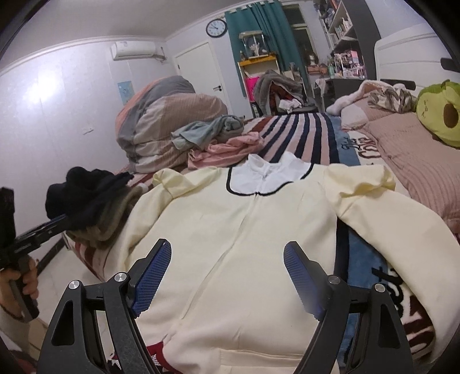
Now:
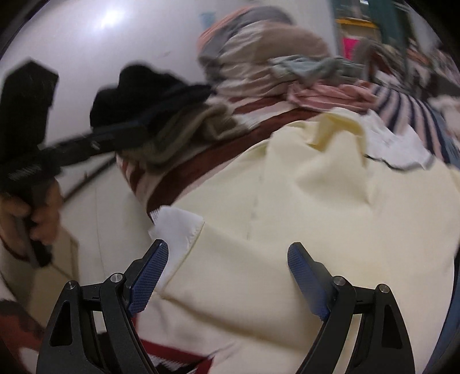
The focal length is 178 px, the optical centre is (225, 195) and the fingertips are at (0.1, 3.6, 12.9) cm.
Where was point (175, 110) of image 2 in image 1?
[107, 200]
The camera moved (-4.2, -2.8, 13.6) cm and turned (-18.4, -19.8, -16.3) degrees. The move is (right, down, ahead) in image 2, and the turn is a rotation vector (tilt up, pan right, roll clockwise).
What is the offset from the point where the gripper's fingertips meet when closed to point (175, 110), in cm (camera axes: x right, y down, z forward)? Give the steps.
Same point in image 1: (107, 200)
Lens distortion: too large to triangulate
Estimated depth ≈ 26.4 cm
Right of the camera ≈ -8.4 cm
Down from the camera ≈ -14.2 cm
Offset = (right, down, depth) - fingertips = (-8.4, -14.2, 26.4) - (0.1, 3.6, 12.9) = (-8.5, -17.8, 13.5) cm
Between the fingers? no
